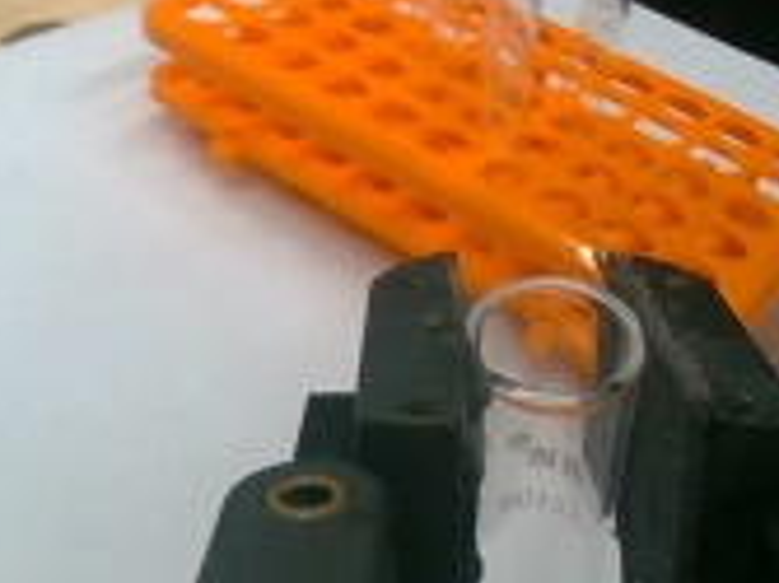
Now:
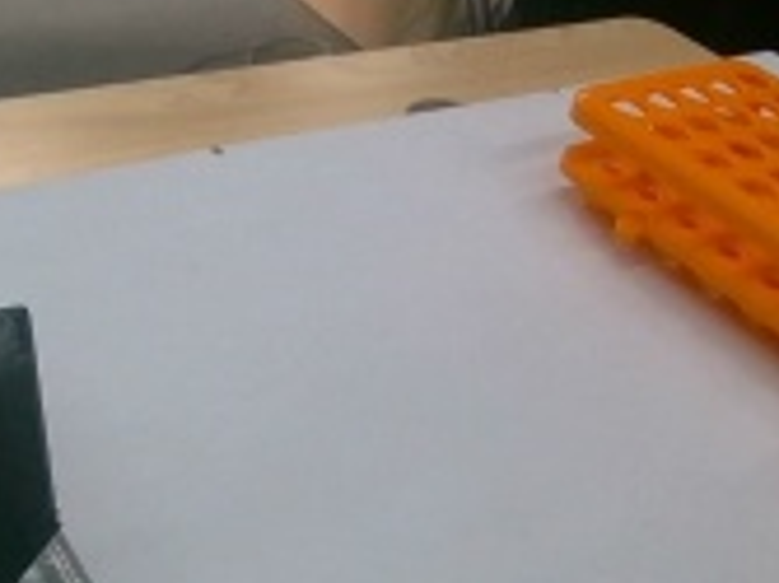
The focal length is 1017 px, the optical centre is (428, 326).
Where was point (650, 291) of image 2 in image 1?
[260, 216]
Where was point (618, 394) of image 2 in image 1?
[215, 347]
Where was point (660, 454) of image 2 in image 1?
[258, 410]
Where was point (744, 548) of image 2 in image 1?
hidden
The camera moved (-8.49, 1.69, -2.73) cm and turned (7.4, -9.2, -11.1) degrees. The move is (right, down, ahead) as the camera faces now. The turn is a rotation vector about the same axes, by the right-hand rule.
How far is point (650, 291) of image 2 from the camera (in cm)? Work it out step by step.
Same point in image 1: (260, 216)
Lens distortion: small
With the camera's turn undone = (260, 216) rotated by (-7.4, 9.2, 11.1) degrees = (436, 334)
Shift in x = 436 - 650 = -214 px
Pixels from centre = 436 - 428 = 8 px
Depth = (focal length × move right - pixels from centre × move ahead) / shift = (1017 × (-8.49) - 8 × (-2.73)) / (-214) = (-8634.33 - (-21.84)) / (-214) = -8612.49 / (-214) = 40.2 cm
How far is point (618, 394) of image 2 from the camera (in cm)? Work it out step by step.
Same point in image 1: (215, 347)
Lens distortion: small
With the camera's turn undone = (215, 347) rotated by (-7.4, 9.2, 11.1) degrees = (367, 452)
Shift in x = 367 - 618 = -251 px
Pixels from centre = 367 - 428 = -61 px
Depth = (focal length × move right - pixels from centre × move ahead) / shift = (1017 × (-8.49) - (-61) × (-2.73)) / (-251) = (-8634.33 - 166.53) / (-251) = -8800.86 / (-251) = 35.1 cm
